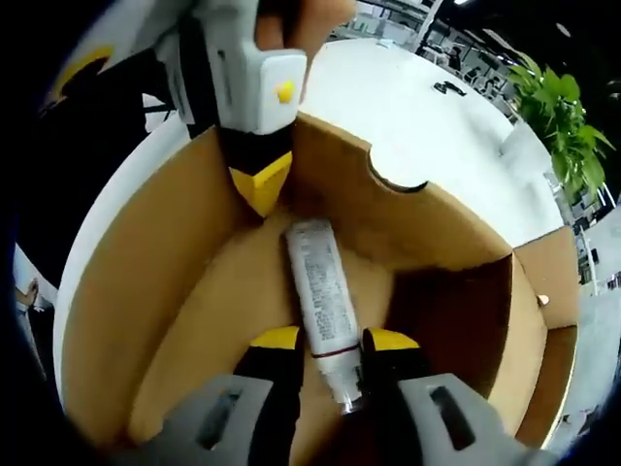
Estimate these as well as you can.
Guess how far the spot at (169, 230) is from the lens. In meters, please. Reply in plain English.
The distance from the camera to the spot at (169, 230) is 0.082 meters.
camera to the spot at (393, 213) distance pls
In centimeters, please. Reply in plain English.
From the viewpoint of this photo, the spot at (393, 213) is 10.2 centimeters away.
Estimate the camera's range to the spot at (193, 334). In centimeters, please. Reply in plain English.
The spot at (193, 334) sits 11.1 centimeters from the camera.
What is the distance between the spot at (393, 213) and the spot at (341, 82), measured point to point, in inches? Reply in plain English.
In the real scene, the spot at (393, 213) and the spot at (341, 82) are separated by 13.8 inches, point to point.
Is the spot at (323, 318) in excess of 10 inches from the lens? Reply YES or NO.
NO.
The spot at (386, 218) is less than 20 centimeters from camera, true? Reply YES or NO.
YES.
